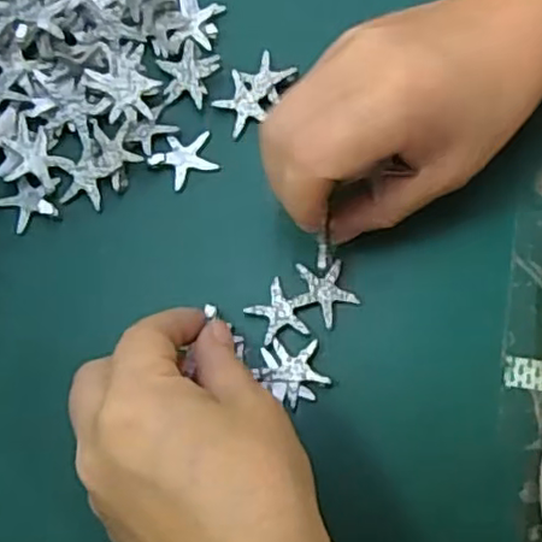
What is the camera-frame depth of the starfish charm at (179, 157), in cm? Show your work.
Edge pixels: (149, 165), (209, 131)
Physical span across the view ≈ 3.1 cm
Span in pixels = √((209 − 149)² + (165 − 131)²) = 69 px
Focal length ≈ 720 px
Depth = focal length × physical span ÷ span in pixels = 720 × 3.1 ÷ 69 = 32.3 cm
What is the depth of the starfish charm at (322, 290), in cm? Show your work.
Edge pixels: (332, 261), (331, 328)
Physical span across the view ≈ 2.9 cm
Span in pixels = √((332 − 331)² + (328 − 261)²) = 67 px
Depth = focal length × physical span ÷ span in pixels = 720 × 2.9 ÷ 67 = 31.2 cm
